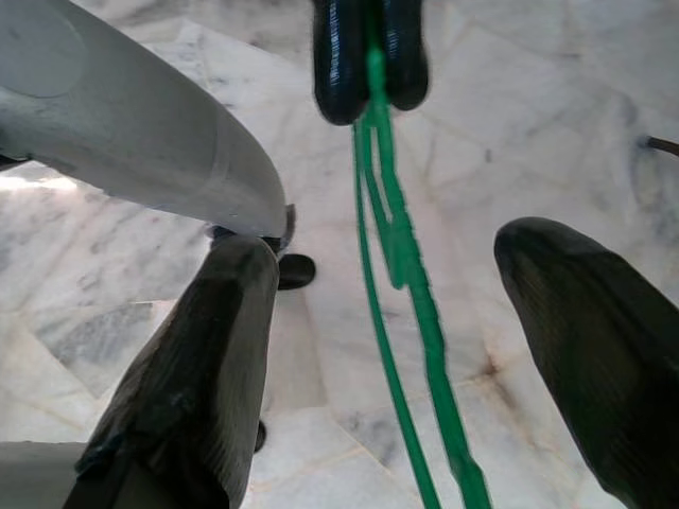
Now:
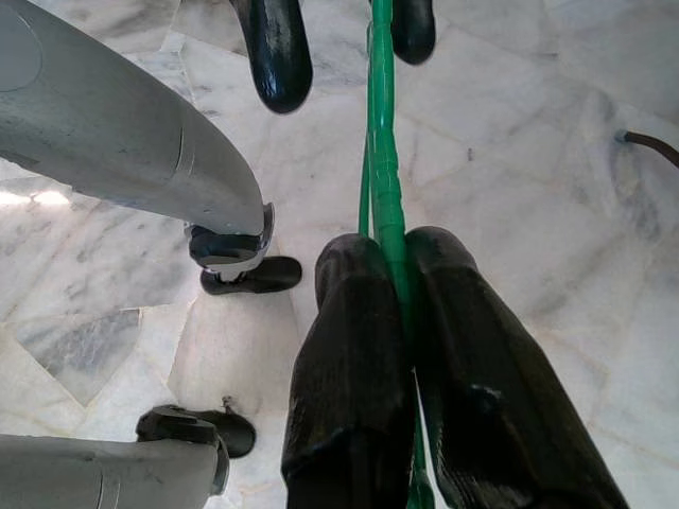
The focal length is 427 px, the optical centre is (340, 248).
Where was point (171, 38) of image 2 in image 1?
[187, 28]
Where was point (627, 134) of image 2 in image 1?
[650, 139]
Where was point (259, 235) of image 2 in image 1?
[281, 237]
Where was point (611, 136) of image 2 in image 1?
[633, 141]
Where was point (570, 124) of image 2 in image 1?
[590, 127]
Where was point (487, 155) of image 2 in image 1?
[505, 157]
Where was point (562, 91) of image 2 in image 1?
[584, 93]
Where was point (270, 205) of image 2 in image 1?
[292, 206]
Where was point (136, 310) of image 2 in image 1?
[148, 303]
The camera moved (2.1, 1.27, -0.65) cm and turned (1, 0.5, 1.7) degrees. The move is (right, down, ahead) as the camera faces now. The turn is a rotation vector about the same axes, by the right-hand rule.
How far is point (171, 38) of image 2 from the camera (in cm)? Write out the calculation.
Same point in image 1: (187, 28)
Lens distortion: small
Corrected for the turn = (187, 28) rotated by (-1, -0.5, -1.7) degrees = (178, 41)
Parallax in x = 178 - 171 = 7 px, too small to triangulate
Depth by eye ≈ 102.4 cm
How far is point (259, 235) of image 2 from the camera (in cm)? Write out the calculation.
Same point in image 1: (281, 237)
Lens distortion: small
Corrected for the turn = (281, 237) rotated by (-1, -0.5, -1.7) degrees = (277, 246)
Parallax in x = 277 - 259 = 18 px
Pixels from centre = 277 - 340 = -63 px
Depth = (focal length × move right - pixels from centre × move ahead) / parallax = (427 × 2.1 - (-63) × (-0.65)) / 18 = (896.7 - 40.95) / 18 = 855.75 / 18 = 47.5 cm
